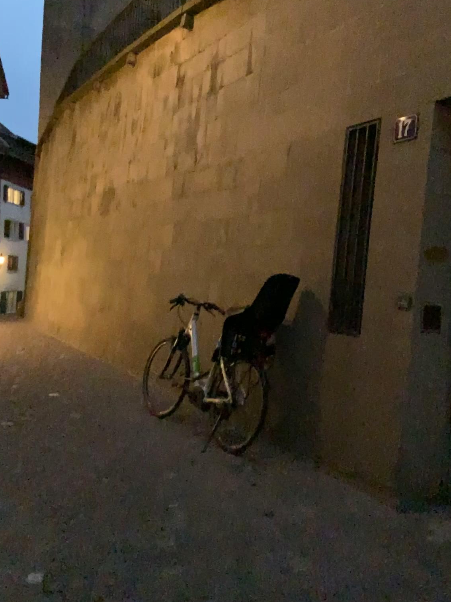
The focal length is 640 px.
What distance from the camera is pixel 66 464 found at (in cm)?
424

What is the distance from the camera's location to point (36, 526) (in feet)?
10.8

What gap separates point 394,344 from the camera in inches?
149

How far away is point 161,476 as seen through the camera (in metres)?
4.06

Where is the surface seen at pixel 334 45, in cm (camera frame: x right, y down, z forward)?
(80, -186, 453)

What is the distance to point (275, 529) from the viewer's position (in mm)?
3319

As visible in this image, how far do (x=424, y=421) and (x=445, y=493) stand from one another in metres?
0.45

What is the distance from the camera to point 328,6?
467 centimetres

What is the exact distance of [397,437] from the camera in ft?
12.2

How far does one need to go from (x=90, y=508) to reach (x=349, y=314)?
204 cm

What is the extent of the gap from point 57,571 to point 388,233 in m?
2.58

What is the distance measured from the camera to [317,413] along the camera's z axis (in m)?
4.51

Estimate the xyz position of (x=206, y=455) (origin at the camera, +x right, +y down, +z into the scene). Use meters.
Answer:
(-0.13, 1.07, 4.49)

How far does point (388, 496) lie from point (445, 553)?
0.68 m

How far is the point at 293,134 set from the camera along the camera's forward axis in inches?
193

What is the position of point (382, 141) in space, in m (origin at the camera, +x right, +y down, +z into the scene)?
(1.00, -1.02, 4.00)
